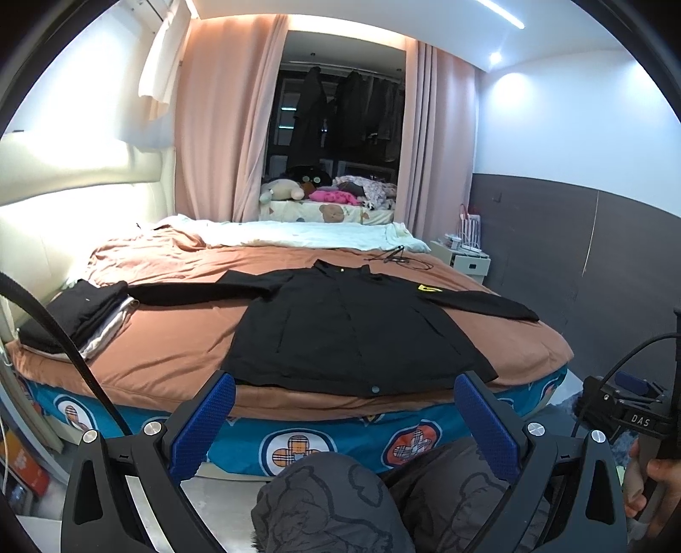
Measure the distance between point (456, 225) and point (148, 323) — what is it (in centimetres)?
233.0

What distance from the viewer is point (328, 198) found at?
2.067 metres

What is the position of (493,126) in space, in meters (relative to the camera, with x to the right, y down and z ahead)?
(1.406, -1.554, 1.738)

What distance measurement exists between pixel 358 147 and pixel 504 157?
136.9 cm

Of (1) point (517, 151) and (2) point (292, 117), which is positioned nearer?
(1) point (517, 151)

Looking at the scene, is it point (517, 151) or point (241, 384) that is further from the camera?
point (517, 151)

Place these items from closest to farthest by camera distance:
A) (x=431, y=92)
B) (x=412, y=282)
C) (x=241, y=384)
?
(x=241, y=384) → (x=412, y=282) → (x=431, y=92)

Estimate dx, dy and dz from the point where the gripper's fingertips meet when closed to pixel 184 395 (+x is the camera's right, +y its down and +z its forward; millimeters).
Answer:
(-265, 136, 231)

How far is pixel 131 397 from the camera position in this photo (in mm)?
326

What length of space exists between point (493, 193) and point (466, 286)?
1412 mm

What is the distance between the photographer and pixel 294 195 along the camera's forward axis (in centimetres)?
191.8

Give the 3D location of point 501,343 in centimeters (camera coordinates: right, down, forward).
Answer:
(44.0, 13.3, 61.4)

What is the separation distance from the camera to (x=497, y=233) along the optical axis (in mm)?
1855

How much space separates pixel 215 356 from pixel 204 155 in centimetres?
181.9

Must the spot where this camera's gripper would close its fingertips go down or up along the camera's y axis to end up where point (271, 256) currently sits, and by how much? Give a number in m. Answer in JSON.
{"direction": "up", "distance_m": 0.214}

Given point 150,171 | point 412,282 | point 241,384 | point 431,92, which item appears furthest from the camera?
point 431,92

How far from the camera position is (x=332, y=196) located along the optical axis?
206.7 cm

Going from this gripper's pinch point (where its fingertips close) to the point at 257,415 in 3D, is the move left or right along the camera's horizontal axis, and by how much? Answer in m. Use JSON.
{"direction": "left", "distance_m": 0.149}

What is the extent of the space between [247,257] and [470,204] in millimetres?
2057

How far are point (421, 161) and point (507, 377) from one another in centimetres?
188.6

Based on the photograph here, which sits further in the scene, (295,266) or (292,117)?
(292,117)

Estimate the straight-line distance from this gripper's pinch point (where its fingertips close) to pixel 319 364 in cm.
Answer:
35.9

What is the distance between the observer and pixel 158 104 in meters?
1.012

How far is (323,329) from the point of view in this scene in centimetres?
59.8

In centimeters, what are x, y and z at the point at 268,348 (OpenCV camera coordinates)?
(-14.4, 10.7, 50.0)

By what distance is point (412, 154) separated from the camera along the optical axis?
1823 mm

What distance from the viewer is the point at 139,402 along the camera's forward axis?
0.332m
